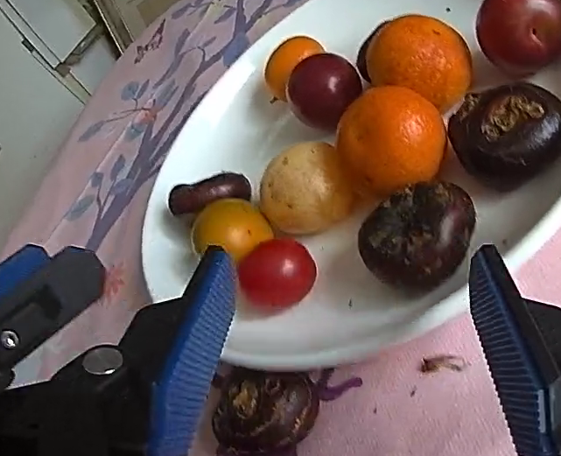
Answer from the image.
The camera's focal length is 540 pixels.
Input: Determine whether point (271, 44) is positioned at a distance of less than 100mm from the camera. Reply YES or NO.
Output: NO
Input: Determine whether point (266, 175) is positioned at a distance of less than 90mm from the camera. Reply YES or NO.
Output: NO
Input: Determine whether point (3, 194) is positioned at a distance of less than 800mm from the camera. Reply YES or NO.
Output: NO
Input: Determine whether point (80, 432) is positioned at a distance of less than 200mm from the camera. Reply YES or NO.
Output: YES
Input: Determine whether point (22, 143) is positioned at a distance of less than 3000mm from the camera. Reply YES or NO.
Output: YES
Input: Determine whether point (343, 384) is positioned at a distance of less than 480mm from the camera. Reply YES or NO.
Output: YES
